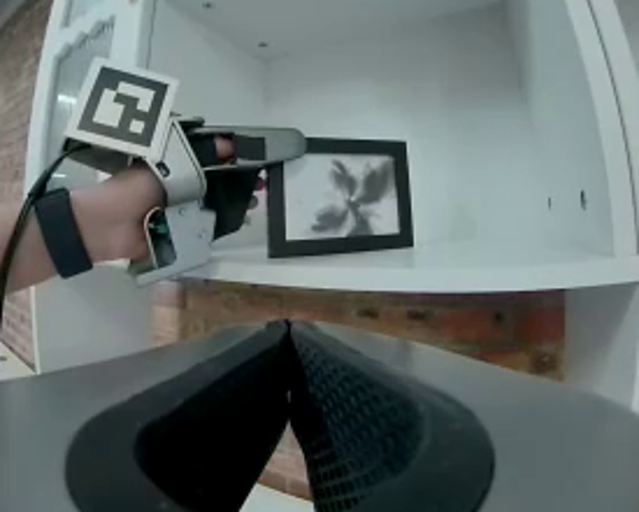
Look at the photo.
the surface at [391, 136] observed depth: 0.46 metres
the surface at [498, 296] distance from viewpoint: 0.48 metres
the surface at [400, 3] distance to camera: 0.36 metres
the surface at [231, 96] depth value: 0.45 metres
depth of the surface at [73, 222]: 0.21 metres
